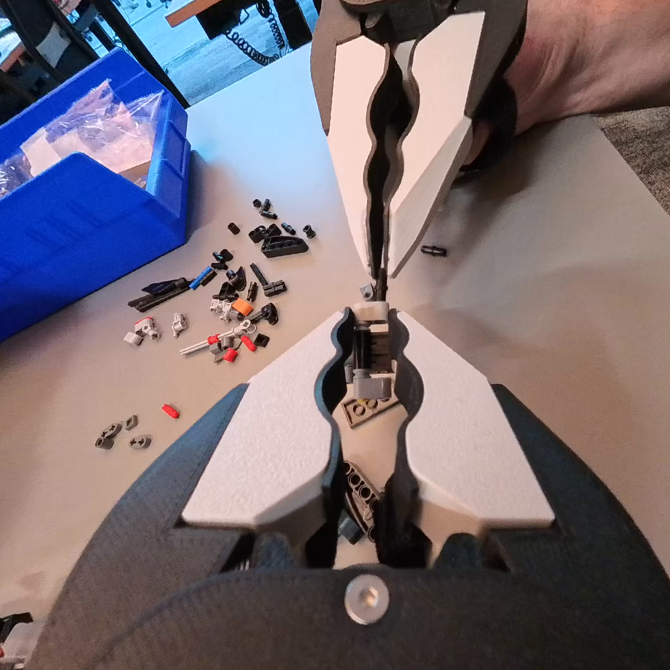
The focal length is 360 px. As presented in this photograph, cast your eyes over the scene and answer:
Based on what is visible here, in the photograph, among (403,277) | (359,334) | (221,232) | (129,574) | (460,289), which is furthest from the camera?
(221,232)

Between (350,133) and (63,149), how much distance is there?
426mm

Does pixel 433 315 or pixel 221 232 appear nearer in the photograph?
pixel 433 315

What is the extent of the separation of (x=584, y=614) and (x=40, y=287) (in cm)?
45.8

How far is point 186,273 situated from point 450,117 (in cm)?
27.1

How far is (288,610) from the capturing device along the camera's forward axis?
47 millimetres

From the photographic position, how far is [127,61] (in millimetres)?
410

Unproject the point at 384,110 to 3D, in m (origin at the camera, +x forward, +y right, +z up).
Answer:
(0.159, 0.023, 0.097)

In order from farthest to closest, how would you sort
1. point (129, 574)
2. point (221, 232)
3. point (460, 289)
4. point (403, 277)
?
point (221, 232) → point (403, 277) → point (460, 289) → point (129, 574)

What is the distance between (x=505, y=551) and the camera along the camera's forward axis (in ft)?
0.18

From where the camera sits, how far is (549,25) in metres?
0.19

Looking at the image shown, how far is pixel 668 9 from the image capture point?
190 millimetres

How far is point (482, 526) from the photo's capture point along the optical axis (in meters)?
0.06

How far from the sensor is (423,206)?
5.51 inches

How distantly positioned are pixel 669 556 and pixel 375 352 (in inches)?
5.09

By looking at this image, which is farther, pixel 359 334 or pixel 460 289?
pixel 460 289

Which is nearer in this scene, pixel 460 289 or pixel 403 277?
pixel 460 289

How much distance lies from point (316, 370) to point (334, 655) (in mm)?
64

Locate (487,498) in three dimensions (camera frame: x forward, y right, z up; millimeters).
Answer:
(62, 29, -30)

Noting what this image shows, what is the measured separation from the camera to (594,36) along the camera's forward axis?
0.20 metres

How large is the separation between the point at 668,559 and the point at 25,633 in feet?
0.93

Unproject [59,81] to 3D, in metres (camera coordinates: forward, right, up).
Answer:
(1.823, -1.230, 1.143)

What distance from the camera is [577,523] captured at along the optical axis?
0.186 feet
